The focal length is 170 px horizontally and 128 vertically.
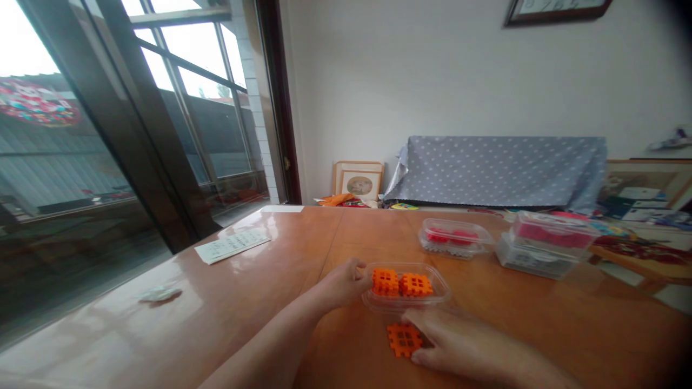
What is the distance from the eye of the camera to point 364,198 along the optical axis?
1604mm

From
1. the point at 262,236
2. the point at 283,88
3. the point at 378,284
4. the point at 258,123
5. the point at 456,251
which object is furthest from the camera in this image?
the point at 258,123

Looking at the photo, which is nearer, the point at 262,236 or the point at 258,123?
the point at 262,236

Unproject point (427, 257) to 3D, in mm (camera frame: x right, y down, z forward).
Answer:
(240, 232, 519)

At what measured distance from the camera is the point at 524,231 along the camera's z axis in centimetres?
42.5

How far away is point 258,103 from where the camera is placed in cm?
128.1

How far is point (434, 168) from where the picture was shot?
1358 mm

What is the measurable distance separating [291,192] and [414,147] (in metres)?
1.176

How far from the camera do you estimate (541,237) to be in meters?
0.410

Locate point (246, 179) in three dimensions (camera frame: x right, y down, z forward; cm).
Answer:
(-116.3, -30.6, 197.4)

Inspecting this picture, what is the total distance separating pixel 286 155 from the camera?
4.664 ft

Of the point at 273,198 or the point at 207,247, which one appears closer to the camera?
the point at 207,247

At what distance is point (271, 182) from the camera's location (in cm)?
163.3

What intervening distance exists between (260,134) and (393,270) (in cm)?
157.4

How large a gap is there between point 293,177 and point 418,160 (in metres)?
1.079

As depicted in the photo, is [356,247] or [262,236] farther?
[262,236]

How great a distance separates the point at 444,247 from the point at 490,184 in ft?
4.214

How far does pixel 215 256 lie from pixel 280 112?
1.315 m

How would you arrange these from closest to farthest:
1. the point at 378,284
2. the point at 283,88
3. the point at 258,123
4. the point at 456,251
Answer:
the point at 378,284 < the point at 456,251 < the point at 283,88 < the point at 258,123

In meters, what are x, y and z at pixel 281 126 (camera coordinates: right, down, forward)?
(-0.501, -0.737, 1.309)

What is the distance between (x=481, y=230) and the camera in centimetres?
50.3

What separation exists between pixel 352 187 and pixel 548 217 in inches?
54.73

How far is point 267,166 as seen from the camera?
1.540 meters
